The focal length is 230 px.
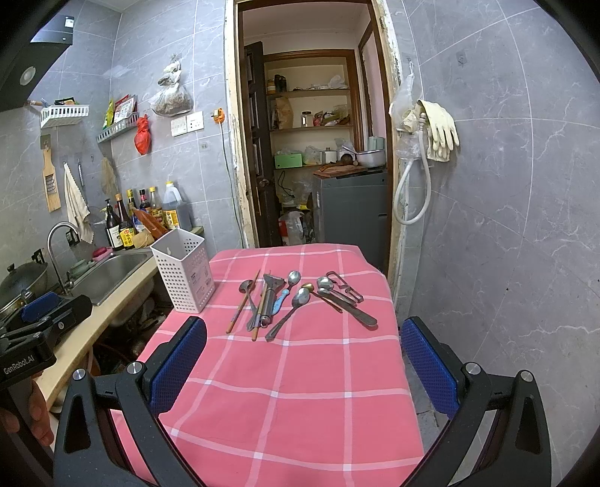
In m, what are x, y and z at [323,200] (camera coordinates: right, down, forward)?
(0.126, -0.304, 1.327)

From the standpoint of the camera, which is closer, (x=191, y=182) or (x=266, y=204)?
(x=191, y=182)

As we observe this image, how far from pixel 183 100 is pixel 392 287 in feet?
4.52

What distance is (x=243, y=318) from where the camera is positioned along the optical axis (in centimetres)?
44.7

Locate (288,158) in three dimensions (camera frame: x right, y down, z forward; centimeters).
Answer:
(-11.7, -85.3, 196.6)

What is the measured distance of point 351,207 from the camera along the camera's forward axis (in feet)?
4.42

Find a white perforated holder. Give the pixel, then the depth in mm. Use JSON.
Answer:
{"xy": [184, 273], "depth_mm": 418}

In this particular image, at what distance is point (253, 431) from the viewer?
21.8cm

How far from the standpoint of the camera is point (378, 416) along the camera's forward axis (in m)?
0.23

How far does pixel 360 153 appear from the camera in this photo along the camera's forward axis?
4.474 ft

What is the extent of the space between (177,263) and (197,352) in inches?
14.62

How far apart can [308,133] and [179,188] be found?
1536 millimetres

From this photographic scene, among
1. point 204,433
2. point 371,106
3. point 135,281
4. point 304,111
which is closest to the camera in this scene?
point 204,433

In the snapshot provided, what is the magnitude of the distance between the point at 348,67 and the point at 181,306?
2279mm

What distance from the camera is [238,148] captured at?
0.90 m

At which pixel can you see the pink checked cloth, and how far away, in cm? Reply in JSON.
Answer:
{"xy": [293, 393], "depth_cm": 27.6}

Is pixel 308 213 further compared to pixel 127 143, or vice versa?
pixel 308 213

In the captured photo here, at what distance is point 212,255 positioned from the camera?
3.626 feet

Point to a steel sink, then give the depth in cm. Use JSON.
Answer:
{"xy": [113, 269], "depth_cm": 80.9}

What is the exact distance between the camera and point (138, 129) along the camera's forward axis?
0.77 meters
